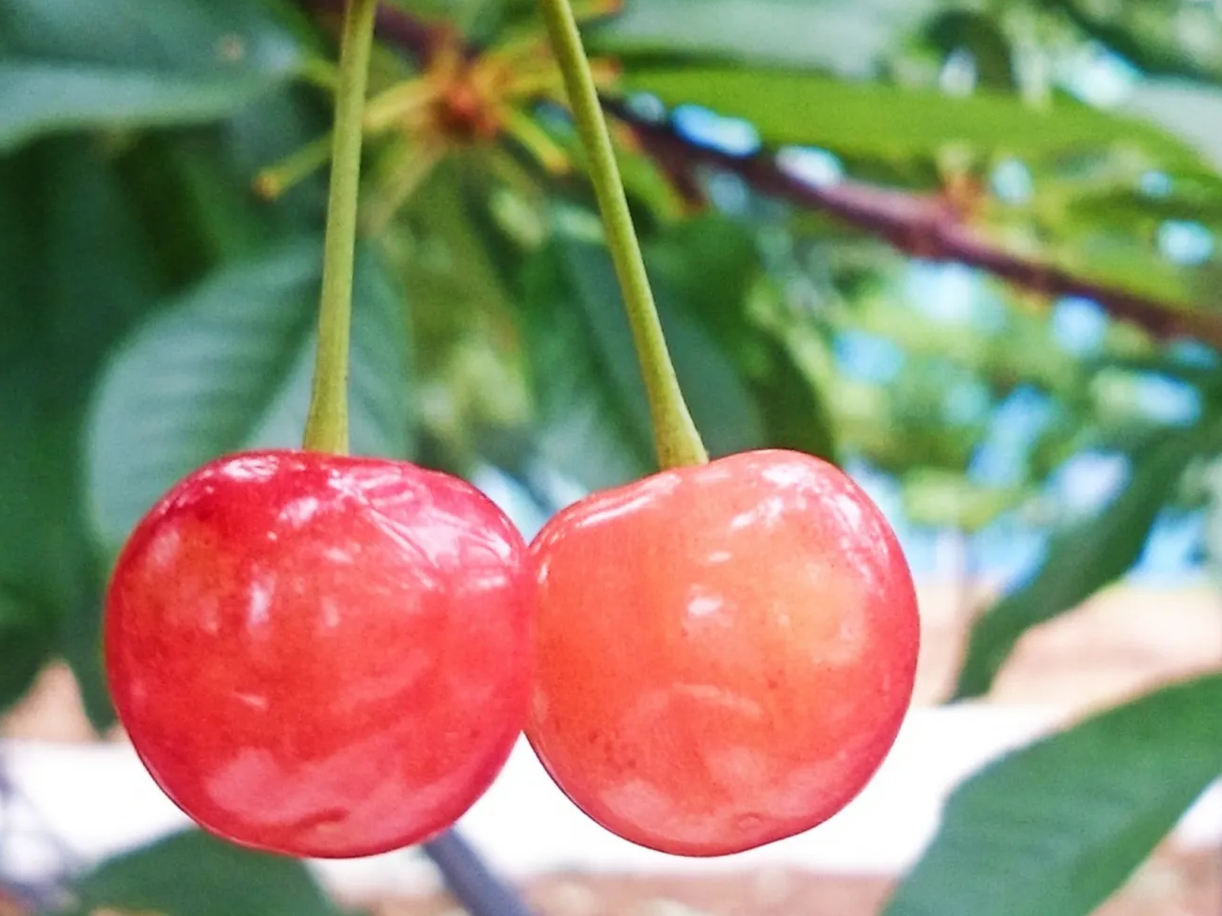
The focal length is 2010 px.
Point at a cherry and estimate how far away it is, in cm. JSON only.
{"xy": [322, 650], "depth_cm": 10.9}
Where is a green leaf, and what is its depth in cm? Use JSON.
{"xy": [897, 117], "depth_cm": 19.0}
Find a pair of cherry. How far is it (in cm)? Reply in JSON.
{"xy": [503, 637], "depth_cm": 11.2}
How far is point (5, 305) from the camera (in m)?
0.26
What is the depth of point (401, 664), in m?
0.11
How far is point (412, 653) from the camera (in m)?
0.11
